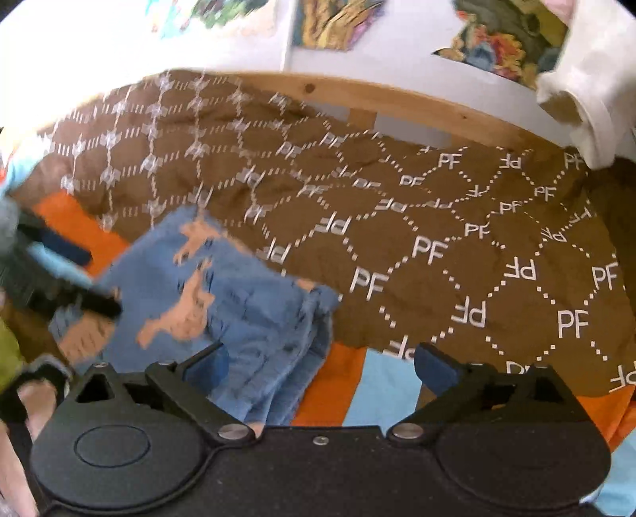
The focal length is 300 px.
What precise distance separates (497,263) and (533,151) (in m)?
0.221

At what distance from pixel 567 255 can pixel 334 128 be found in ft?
1.291

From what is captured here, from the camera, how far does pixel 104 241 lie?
0.294 m

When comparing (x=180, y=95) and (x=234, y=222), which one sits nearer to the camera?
(x=234, y=222)

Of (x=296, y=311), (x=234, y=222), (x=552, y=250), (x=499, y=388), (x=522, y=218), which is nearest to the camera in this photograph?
(x=499, y=388)

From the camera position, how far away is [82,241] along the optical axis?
0.283m

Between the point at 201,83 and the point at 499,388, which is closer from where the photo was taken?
the point at 499,388

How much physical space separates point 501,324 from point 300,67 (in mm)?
593

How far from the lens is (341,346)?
0.760 feet

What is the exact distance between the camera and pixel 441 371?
0.100 metres

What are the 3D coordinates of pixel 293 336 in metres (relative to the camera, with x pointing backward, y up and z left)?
(-0.194, -0.041, 0.019)

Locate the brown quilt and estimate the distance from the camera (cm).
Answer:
(457, 247), 26.9 cm

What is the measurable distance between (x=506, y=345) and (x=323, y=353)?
0.494 ft

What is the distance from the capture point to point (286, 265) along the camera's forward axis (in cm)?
28.2

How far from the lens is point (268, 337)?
19.0cm

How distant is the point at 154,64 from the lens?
0.596 meters

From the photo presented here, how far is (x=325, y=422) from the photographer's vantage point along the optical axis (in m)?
0.174

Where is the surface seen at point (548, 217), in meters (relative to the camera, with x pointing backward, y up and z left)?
(-0.265, 0.067, -0.263)
